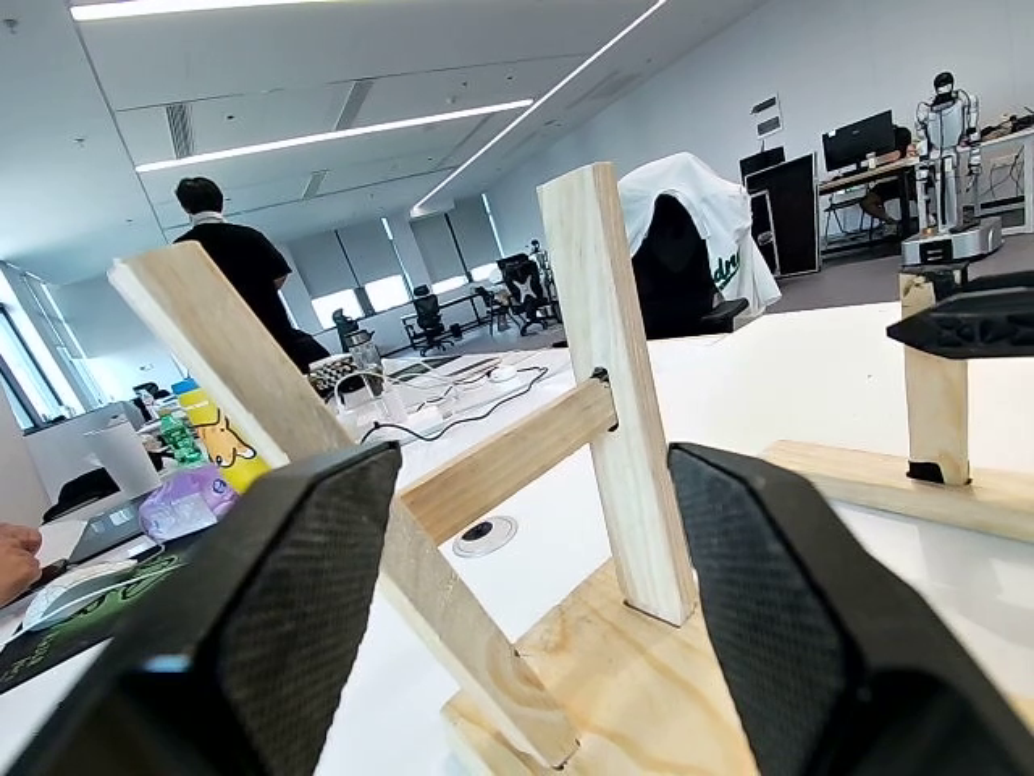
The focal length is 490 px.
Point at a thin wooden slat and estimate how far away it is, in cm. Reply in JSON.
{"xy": [487, 476], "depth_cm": 18.7}
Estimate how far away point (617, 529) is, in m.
0.244
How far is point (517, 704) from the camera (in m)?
0.176
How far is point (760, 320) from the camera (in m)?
0.790
